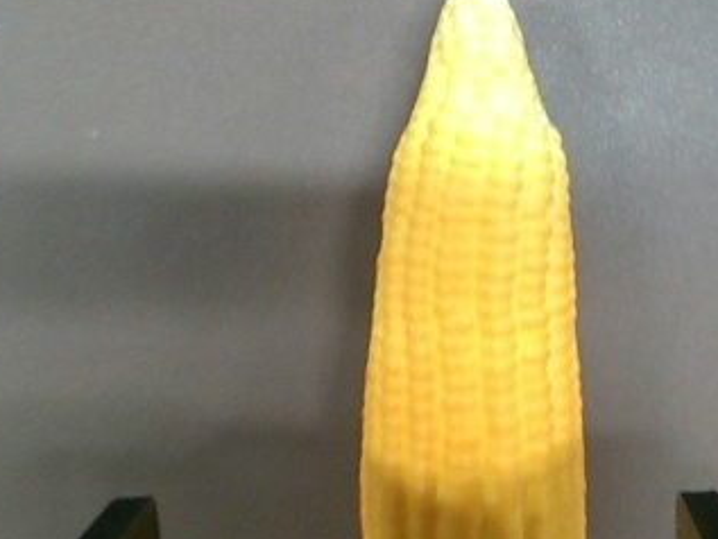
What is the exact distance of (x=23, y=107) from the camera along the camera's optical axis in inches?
8.19

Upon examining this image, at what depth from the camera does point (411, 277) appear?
17.2 centimetres

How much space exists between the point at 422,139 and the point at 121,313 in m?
0.09

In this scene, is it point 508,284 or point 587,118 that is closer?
point 508,284

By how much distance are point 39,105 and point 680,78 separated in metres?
0.15

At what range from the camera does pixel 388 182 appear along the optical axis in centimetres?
20.0

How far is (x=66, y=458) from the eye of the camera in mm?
218

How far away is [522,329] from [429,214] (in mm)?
29

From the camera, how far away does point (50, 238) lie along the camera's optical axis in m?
0.21

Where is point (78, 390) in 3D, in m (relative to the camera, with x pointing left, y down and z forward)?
(0.064, 0.027, 0.216)

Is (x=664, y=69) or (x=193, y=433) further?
(x=193, y=433)

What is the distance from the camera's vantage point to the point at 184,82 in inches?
7.99

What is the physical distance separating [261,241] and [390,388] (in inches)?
2.01

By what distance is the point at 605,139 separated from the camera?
0.634 feet

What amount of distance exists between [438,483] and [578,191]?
7.2cm

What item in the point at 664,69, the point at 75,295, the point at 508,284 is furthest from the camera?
the point at 75,295

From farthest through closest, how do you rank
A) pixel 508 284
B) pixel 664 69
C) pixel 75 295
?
pixel 75 295 > pixel 664 69 > pixel 508 284

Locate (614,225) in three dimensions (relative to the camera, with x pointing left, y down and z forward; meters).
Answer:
(-0.059, -0.010, 0.196)

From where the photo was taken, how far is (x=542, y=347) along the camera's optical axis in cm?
17.0

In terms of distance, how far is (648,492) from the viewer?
0.20m

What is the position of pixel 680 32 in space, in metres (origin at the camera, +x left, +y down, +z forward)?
(-0.073, -0.054, 0.188)

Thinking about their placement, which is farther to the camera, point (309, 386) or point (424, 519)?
point (309, 386)

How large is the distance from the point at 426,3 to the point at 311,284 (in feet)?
0.23
